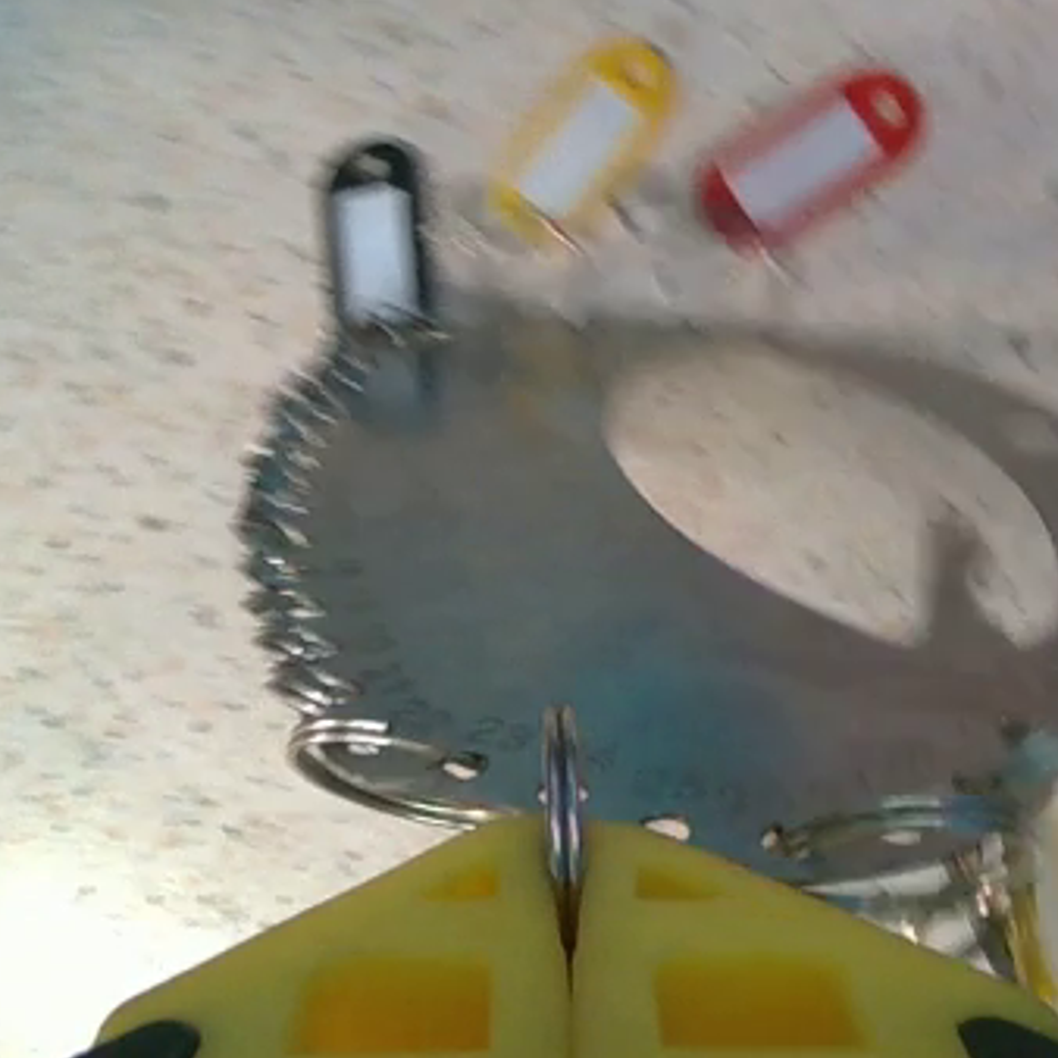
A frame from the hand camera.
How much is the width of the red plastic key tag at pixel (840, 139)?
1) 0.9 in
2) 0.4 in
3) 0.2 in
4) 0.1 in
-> 1)
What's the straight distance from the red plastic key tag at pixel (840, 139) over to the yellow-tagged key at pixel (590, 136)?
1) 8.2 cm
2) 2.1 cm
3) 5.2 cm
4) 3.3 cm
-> 3)
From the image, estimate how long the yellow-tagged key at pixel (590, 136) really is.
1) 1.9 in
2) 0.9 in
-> 1)
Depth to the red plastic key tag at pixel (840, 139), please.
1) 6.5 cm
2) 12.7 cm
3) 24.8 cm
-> 3)
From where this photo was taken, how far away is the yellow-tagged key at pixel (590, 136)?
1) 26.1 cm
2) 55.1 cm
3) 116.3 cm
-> 1)
